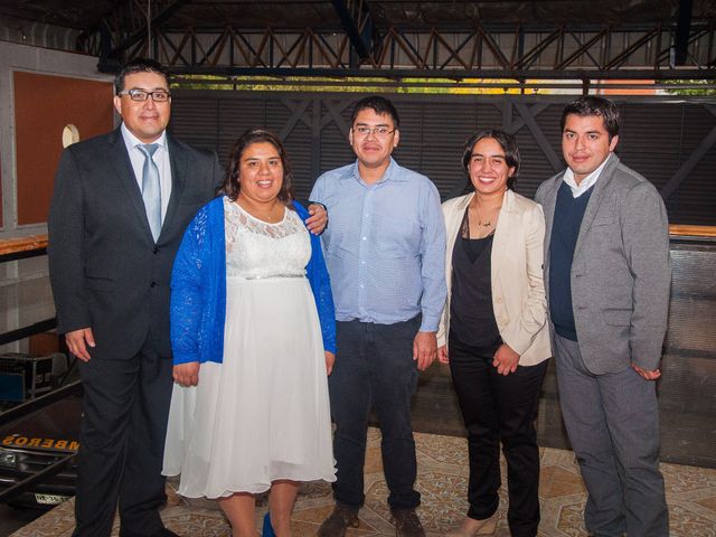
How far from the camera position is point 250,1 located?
984cm

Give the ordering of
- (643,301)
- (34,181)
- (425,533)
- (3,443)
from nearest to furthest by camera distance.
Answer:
(643,301)
(425,533)
(3,443)
(34,181)

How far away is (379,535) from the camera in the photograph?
2869mm

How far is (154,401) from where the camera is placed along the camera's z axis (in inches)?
102

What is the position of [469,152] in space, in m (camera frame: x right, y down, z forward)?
(0.40, -0.42, 2.62)

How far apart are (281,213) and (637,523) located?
165 centimetres

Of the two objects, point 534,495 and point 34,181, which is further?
point 34,181

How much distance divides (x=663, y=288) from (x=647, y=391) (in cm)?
39

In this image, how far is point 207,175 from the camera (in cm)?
257

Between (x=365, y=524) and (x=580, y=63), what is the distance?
9203 millimetres

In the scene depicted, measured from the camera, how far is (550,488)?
333 centimetres

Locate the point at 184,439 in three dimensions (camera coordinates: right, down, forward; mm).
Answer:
(-593, 582, 2473)

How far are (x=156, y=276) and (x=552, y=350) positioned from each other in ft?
4.81

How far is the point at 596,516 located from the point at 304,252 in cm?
151

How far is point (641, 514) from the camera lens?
2.52 m

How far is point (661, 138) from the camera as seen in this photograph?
1027 cm

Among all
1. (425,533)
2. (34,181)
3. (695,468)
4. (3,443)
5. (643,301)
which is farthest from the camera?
(34,181)

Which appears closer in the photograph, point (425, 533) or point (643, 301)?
point (643, 301)

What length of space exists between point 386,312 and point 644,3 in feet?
25.6

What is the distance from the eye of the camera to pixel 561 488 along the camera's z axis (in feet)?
10.9

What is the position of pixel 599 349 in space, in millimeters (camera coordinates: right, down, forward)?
(821, 276, 2469)

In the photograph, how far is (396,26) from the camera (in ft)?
34.0
